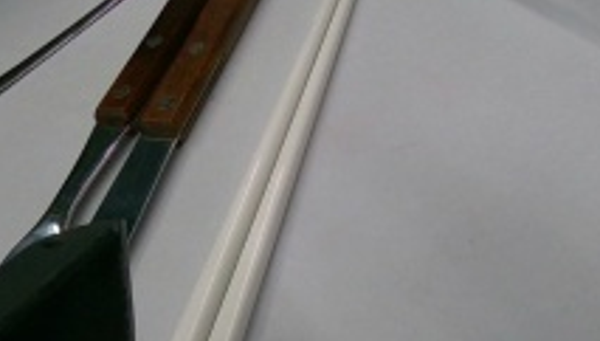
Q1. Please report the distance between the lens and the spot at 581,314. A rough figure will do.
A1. approximately 129 millimeters

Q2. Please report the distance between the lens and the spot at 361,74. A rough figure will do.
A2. approximately 201 millimeters

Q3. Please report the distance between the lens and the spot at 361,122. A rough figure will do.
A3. approximately 186 millimeters

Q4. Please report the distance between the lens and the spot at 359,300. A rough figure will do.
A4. approximately 145 millimeters

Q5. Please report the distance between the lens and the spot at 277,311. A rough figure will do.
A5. approximately 148 millimeters

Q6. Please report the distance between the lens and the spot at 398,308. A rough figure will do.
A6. approximately 141 millimeters

